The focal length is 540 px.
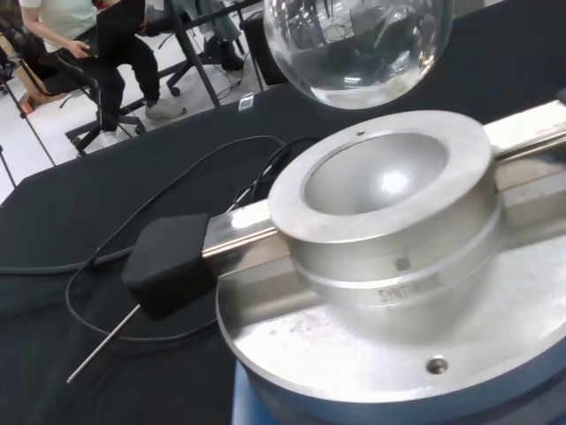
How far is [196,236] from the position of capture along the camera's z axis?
7.72 inches

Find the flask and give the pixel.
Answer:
[357,40]

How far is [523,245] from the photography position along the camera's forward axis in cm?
16.6

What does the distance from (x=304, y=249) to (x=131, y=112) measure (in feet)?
10.453

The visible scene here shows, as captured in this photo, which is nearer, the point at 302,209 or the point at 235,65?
the point at 302,209

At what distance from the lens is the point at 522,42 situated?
0.518 meters

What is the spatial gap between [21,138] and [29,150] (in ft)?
1.354

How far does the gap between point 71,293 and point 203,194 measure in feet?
0.465

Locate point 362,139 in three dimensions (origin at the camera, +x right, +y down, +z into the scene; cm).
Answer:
(2.9, -2.8, 20.4)

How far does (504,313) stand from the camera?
0.485 ft

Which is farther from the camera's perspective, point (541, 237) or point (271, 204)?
point (271, 204)

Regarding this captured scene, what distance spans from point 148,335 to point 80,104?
3977mm

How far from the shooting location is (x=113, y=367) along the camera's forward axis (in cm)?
34.6

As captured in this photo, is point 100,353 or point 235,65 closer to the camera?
point 100,353

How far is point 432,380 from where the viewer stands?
139 mm

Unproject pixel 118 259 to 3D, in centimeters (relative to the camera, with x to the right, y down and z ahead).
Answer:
(-14.0, 3.9, 45.7)

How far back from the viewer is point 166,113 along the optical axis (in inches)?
120.76

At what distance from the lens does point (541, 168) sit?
178 millimetres
